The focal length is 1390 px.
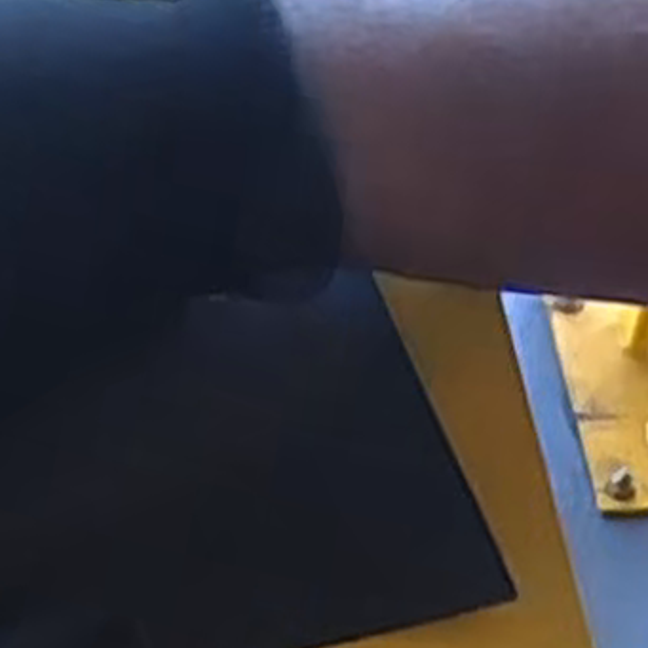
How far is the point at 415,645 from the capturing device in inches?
8.96

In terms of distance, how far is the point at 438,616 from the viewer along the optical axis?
9.06 inches

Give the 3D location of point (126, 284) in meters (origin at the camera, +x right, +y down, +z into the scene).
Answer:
(-0.034, -0.007, 0.234)

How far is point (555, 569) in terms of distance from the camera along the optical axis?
23.9cm

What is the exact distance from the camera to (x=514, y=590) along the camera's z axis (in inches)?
9.20

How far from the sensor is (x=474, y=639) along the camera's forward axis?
0.752ft

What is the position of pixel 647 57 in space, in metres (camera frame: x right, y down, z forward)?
(0.052, -0.043, 0.232)

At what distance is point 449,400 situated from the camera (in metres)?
0.255

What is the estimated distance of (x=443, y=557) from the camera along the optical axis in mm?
235

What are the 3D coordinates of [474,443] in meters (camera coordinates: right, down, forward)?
(0.026, 0.021, 0.251)

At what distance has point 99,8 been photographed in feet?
0.778

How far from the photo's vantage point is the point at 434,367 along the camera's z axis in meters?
0.258
